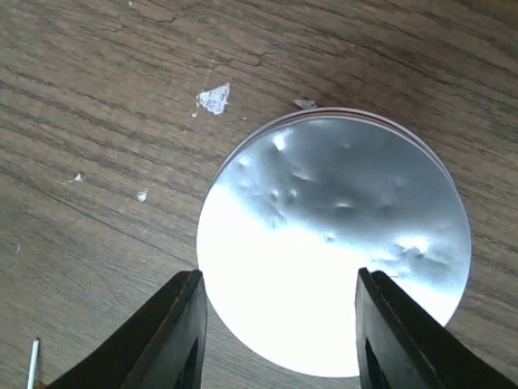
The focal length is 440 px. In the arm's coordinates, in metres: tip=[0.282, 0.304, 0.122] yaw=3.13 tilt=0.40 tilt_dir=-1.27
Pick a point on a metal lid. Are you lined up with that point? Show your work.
Metal lid: pixel (331, 192)
Spot straight below the gripper: (295, 246)
Error right in the picture ≈ 0.010 m
Error up in the picture ≈ 0.016 m
Picture right, in the arm's axes = (cos(yaw), sin(yaw)) = (cos(3.13), sin(3.13)) = (-1.000, 0.012)
Picture up, in the arm's axes = (-sin(yaw), cos(yaw)) = (-0.012, -1.000)
Move = error right × picture right + error up × picture up = 0.010 × (-1.000, 0.012) + 0.016 × (-0.012, -1.000) = (-0.010, -0.016) m
Target = tip + move = (0.282, 0.304) + (-0.010, -0.016) = (0.272, 0.288) m
Distance to move = √((-0.010)² + (-0.016)²) = 0.019 m
Lined up (within 0.02 m)? 0.019 < 0.02, so yes
